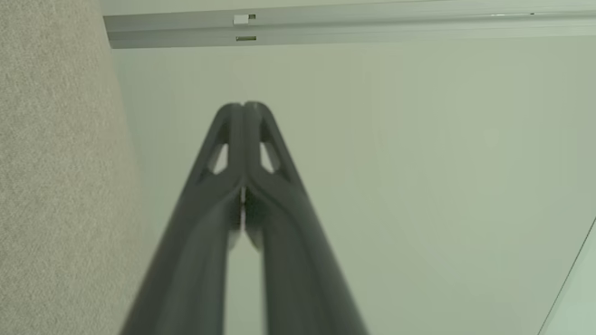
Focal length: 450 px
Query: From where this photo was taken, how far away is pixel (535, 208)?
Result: The camera is 93.2 centimetres from pixel (535, 208).
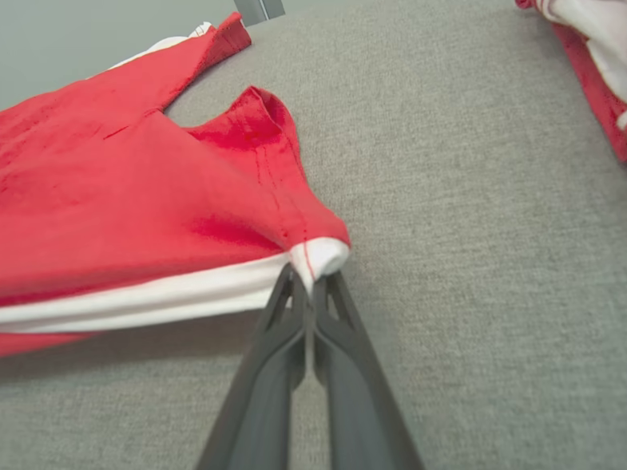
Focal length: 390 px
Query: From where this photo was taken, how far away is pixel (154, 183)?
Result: The camera is 17.5 centimetres from pixel (154, 183).
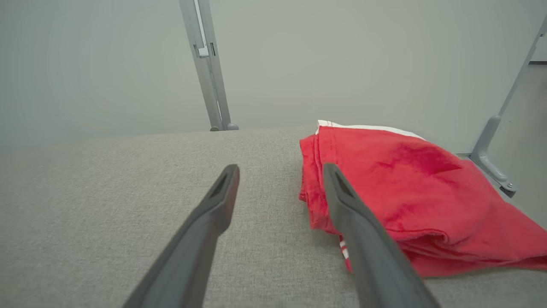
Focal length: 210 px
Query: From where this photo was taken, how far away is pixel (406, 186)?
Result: The camera is 18.3 centimetres from pixel (406, 186).
